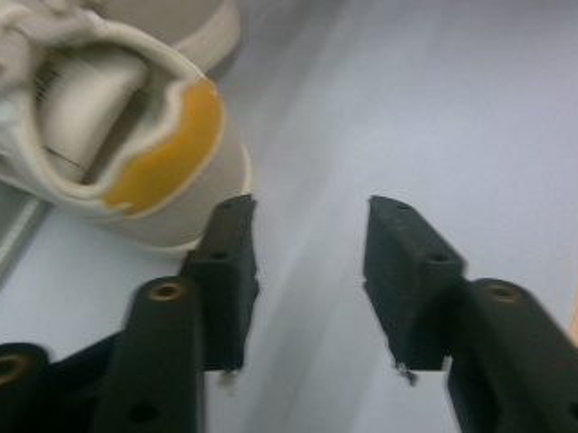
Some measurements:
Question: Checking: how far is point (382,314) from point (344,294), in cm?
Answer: approximately 6.3 cm

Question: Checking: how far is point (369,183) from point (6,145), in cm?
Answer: approximately 13.4 cm

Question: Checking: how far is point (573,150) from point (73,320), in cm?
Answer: approximately 22.3 cm

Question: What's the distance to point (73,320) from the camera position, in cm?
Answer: approximately 16.0 cm

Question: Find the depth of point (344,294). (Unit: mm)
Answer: approximately 156 mm

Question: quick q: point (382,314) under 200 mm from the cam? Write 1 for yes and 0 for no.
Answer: 1

